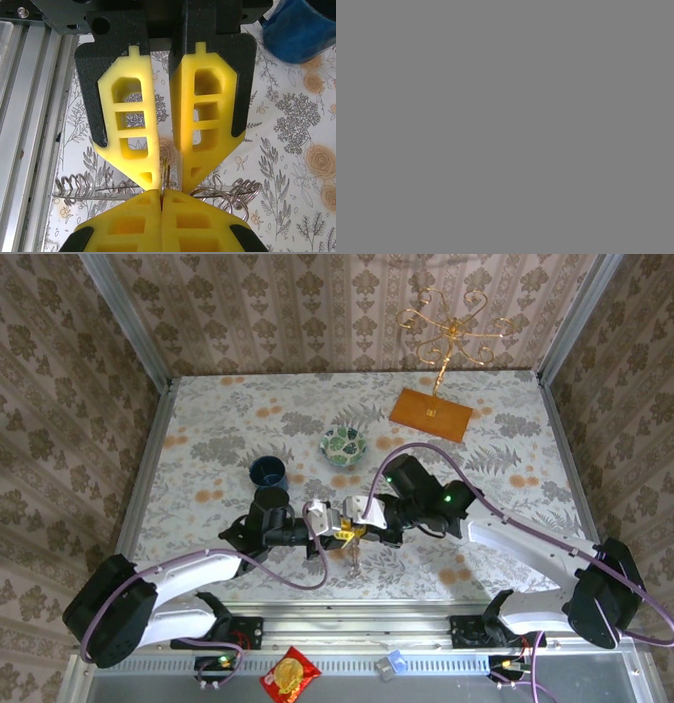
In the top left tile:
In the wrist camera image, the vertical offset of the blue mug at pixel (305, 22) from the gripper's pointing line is 6.6 cm up.
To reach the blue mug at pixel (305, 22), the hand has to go right.
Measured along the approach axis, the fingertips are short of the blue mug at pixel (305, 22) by 18.8 cm.
